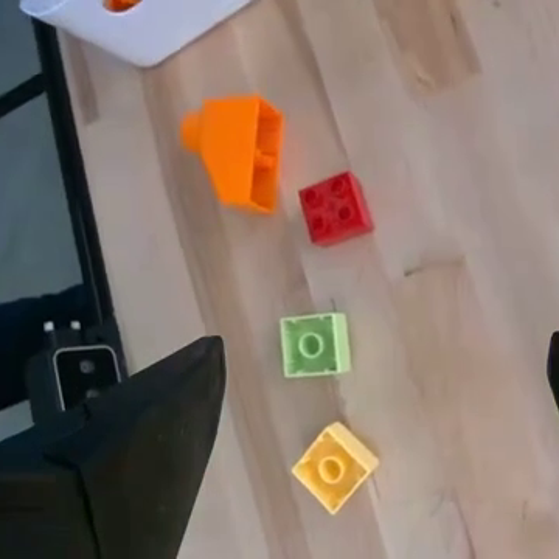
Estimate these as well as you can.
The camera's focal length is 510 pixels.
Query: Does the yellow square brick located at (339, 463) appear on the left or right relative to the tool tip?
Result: left
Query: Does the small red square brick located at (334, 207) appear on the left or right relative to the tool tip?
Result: left
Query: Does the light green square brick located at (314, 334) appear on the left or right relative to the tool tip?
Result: left
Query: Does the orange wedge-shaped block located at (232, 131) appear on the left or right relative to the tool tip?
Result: left
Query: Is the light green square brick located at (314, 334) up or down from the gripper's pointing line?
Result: down
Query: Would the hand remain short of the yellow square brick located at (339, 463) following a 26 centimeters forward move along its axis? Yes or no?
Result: no
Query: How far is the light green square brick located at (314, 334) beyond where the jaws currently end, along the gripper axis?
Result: 15 centimeters
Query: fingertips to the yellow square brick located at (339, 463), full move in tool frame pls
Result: 2 centimeters to the left; 13 centimeters down; 11 centimeters forward
